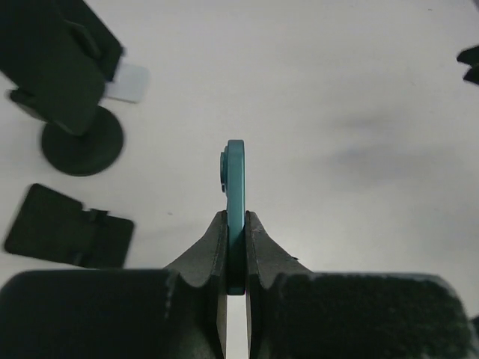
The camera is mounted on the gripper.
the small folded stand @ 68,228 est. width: 6.4cm
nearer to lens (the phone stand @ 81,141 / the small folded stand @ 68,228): The small folded stand
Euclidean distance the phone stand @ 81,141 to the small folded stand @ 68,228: 14.7cm
